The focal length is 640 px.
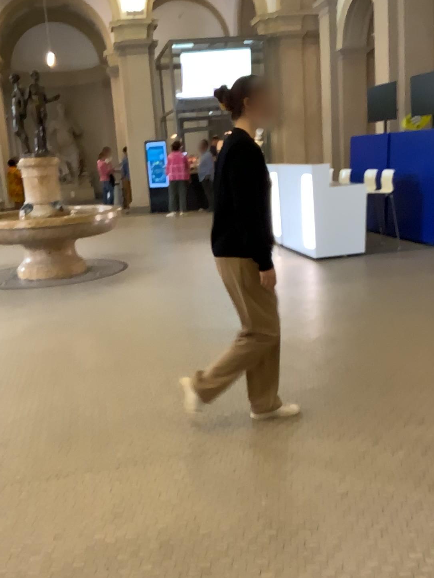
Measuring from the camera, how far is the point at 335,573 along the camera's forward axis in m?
2.15

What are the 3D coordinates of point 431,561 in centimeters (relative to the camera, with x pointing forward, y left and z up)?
(219, -73, -92)

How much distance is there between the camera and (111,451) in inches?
123

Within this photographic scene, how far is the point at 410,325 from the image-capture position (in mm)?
4895

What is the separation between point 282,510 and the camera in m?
2.54

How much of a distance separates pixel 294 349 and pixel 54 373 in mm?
1664

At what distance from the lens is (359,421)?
10.8 feet

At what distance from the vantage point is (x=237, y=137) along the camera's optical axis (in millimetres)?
2937

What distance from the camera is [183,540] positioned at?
238cm

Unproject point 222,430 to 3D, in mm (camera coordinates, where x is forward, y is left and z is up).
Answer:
(3283, -27, -723)

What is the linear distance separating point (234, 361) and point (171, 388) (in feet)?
2.81

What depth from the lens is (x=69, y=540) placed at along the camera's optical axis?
7.93 feet

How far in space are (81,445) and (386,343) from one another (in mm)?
2318

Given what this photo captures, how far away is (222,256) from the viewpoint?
3.07 m

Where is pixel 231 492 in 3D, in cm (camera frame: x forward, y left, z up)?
(269, -6, -86)
